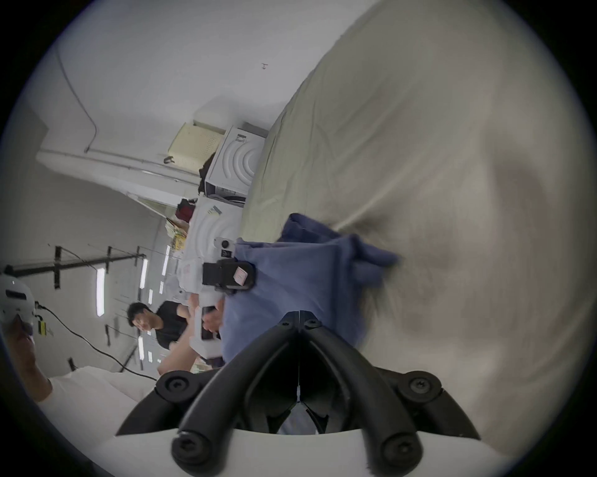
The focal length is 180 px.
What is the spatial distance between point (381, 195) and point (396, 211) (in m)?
0.024

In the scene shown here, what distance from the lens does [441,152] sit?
91mm

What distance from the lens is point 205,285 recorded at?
0.257 metres

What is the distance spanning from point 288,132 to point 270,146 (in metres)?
0.281

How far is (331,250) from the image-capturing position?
14.6 centimetres

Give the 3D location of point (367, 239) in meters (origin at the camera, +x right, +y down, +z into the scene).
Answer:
(0.061, 0.000, 0.150)

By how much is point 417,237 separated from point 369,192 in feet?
0.226

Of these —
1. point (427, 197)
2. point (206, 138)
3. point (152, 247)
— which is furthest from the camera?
point (152, 247)

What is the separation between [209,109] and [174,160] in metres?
0.578

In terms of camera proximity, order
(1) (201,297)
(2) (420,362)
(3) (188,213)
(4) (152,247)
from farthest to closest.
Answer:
1. (4) (152,247)
2. (3) (188,213)
3. (1) (201,297)
4. (2) (420,362)

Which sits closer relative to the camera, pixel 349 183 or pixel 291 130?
pixel 349 183

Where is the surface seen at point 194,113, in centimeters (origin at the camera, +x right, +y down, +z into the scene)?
(-97.0, -116.8, 118.0)

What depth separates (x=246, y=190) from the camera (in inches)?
49.14

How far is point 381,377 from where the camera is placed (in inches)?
1.78

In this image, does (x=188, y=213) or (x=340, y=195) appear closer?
(x=340, y=195)

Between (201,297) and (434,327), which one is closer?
(434,327)

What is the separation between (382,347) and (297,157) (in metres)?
0.384

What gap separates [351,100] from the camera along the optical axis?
21.4 cm

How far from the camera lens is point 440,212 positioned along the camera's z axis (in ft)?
0.301

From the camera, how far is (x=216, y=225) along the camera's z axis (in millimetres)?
1145

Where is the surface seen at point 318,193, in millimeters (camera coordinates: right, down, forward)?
(28, -65, 250)

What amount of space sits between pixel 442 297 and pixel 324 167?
227 mm

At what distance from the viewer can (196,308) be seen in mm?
281
